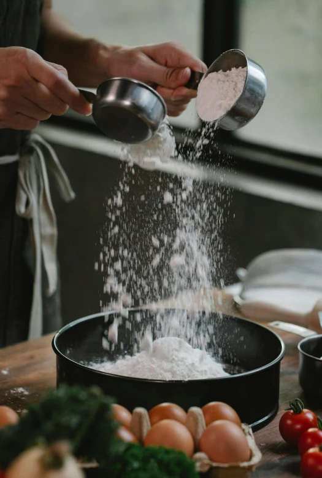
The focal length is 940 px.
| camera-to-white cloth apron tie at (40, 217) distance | 143 cm |
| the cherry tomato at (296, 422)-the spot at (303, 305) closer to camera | The cherry tomato at (296, 422) |
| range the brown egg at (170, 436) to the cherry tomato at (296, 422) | 16 cm |
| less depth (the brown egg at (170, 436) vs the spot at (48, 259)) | The brown egg at (170, 436) |
